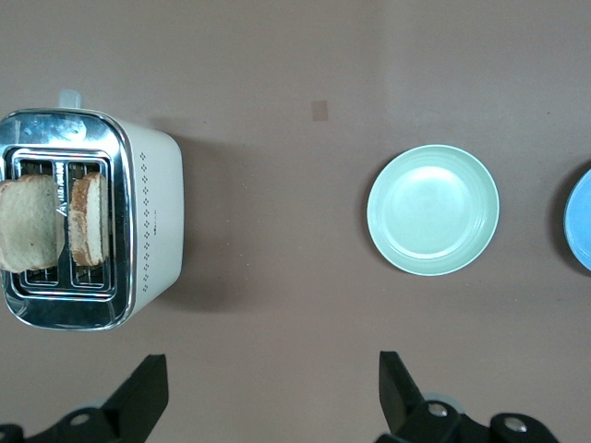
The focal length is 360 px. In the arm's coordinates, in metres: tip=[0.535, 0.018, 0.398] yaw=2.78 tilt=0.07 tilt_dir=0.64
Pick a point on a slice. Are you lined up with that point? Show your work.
Slice: at (89, 203)
Where the gripper would land: (301, 227)
Offset right in the picture ≈ -0.207 m
Offset up in the picture ≈ 0.059 m
Picture right, in the arm's axes = (cos(yaw), sin(yaw)) = (cos(2.78), sin(2.78)) = (-0.935, 0.354)
Picture up, in the arm's axes = (-sin(yaw), cos(yaw)) = (-0.354, -0.935)
Move = offset right * picture right + offset up * picture up = -0.207 * (-0.935, 0.354) + 0.059 * (-0.354, -0.935) = (0.173, -0.128) m
Goal = tip + move = (0.535, 0.018) + (0.173, -0.128) = (0.708, -0.110) m
Distance to move = sqrt(0.173^2 + (-0.128)^2) = 0.215 m
Lined up (within 0.02 m)? 0.215 >= 0.02, so no
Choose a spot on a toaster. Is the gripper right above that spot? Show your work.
Toaster: at (65, 143)
Where the gripper would land: (301, 227)
Offset right in the picture ≈ -0.243 m
Offset up in the picture ≈ 0.121 m
Picture right, in the arm's axes = (cos(yaw), sin(yaw)) = (cos(2.78), sin(2.78)) = (-0.935, 0.354)
Picture up, in the arm's axes = (-sin(yaw), cos(yaw)) = (-0.354, -0.935)
Move = offset right * picture right + offset up * picture up = -0.243 * (-0.935, 0.354) + 0.121 * (-0.354, -0.935) = (0.184, -0.199) m
Goal = tip + move = (0.535, 0.018) + (0.184, -0.199) = (0.719, -0.181) m
Distance to move = sqrt(0.184^2 + (-0.199)^2) = 0.271 m
Lined up (within 0.02 m)? 0.271 >= 0.02, so no
